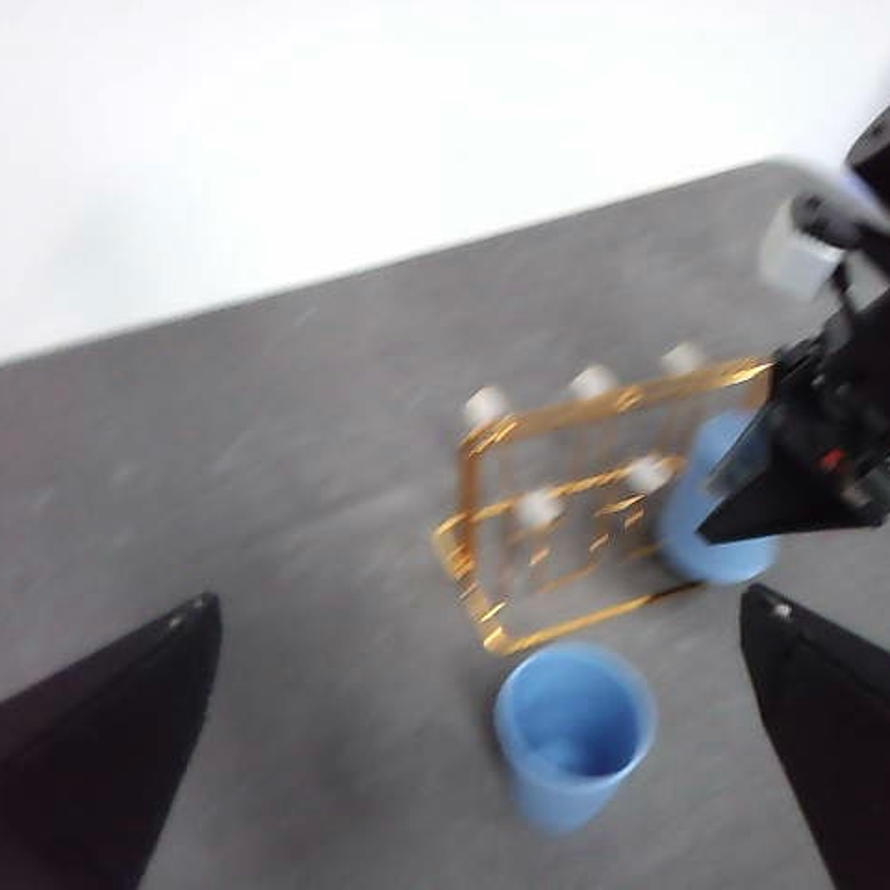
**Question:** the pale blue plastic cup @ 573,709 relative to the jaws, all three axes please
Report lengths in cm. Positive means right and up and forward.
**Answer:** +5.7, -27.0, +32.5

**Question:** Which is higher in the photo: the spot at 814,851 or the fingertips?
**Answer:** the fingertips

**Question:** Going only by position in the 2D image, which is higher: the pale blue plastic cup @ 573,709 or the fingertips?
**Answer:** the fingertips

